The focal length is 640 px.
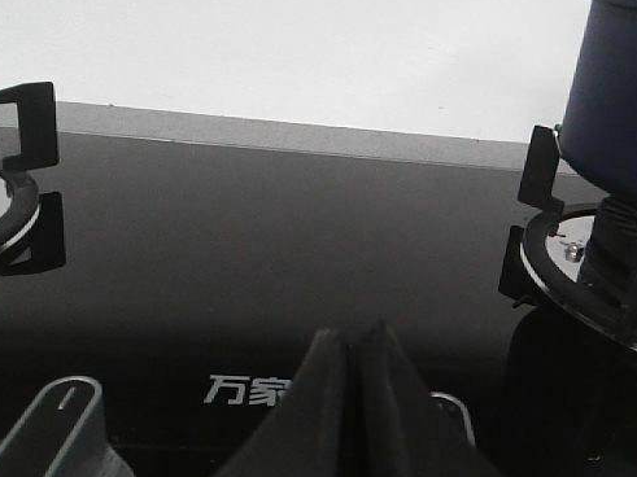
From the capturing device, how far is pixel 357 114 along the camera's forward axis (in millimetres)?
557

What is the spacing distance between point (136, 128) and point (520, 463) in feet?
1.295

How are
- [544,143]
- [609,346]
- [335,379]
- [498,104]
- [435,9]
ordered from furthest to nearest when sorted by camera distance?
[498,104] → [435,9] → [544,143] → [609,346] → [335,379]

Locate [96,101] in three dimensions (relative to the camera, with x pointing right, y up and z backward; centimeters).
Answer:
(-18.8, 11.7, -55.3)

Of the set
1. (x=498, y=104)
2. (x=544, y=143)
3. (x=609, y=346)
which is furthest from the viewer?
(x=498, y=104)

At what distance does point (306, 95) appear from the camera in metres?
0.549

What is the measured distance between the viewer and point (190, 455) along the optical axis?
21.7cm

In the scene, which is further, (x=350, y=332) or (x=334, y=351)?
(x=350, y=332)

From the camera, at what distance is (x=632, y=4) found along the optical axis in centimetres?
24.2

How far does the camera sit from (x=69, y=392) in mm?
176

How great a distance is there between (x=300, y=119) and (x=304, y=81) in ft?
0.114

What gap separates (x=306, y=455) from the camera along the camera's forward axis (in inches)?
2.99

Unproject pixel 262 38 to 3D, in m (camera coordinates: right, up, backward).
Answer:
(-0.046, 0.167, -0.527)

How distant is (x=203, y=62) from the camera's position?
0.536 metres

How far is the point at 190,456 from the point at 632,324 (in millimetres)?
191

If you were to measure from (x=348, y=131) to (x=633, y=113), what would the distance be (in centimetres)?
31.8

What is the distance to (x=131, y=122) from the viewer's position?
1.718 ft

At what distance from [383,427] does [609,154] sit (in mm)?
226

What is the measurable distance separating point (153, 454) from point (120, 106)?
40.5 centimetres

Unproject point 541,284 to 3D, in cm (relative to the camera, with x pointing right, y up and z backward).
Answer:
(11.0, -2.3, -31.3)

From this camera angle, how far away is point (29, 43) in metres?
0.529

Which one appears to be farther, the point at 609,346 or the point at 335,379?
the point at 609,346
